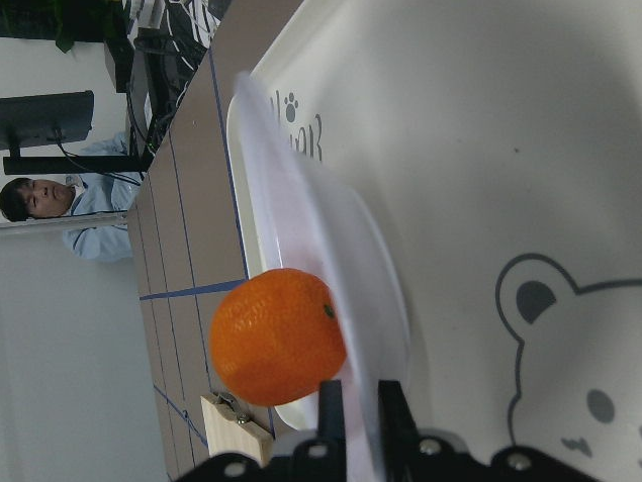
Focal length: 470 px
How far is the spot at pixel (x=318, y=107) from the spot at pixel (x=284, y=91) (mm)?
50 millimeters
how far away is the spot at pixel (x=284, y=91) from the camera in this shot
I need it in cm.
31.8 centimeters
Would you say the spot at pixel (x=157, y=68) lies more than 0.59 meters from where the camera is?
yes
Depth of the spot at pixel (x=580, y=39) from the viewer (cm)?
13.7 centimeters
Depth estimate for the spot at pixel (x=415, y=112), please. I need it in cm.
20.6 centimeters
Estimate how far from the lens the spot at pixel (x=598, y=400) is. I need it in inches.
5.7 inches
